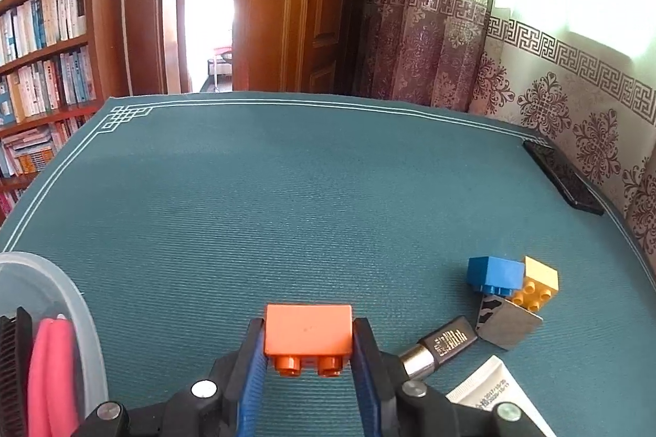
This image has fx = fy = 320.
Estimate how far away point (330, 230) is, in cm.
23.8
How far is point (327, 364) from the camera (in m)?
0.107
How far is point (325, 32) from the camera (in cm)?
70.4
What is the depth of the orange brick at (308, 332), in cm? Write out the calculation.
Real size ≈ 2.3 cm
Opposite edges: (308, 305), (308, 367)
Size in the image = 367 - 305 = 62 px
Distance = focal length * real size / size in the image = 320 * 2.3 / 62 = 11.9 cm
